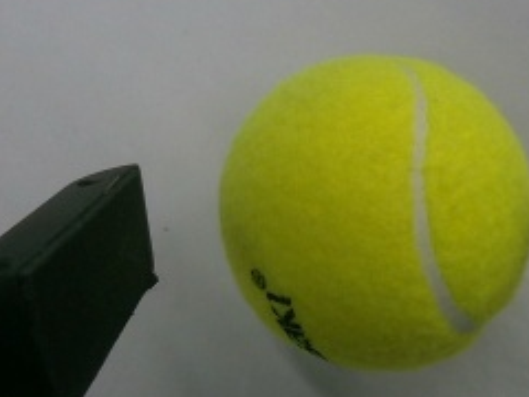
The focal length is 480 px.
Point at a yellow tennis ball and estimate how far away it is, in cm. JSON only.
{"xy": [375, 206], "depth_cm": 7.7}
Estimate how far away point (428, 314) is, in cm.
8.2
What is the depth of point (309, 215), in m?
0.079
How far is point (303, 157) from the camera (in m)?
0.080
